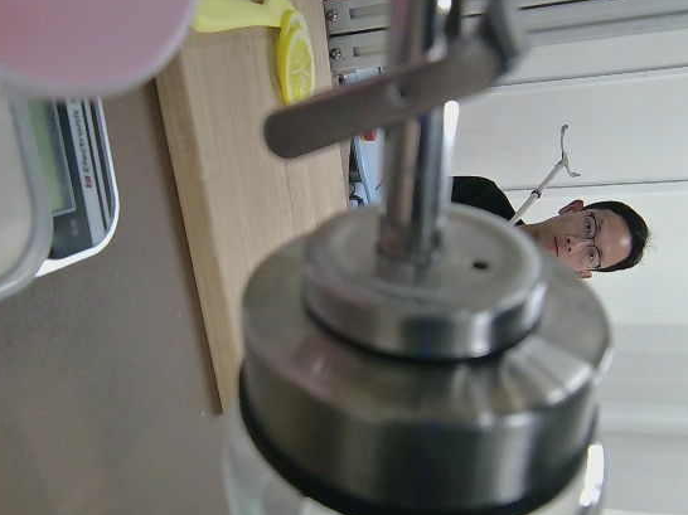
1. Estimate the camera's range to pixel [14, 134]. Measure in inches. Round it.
6 in
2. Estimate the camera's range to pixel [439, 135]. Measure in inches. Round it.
6 in
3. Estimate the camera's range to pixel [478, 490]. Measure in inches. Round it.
6 in
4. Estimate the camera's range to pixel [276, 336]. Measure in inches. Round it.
7 in
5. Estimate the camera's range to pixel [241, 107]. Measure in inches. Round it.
13 in
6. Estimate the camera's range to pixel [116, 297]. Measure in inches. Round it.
10 in
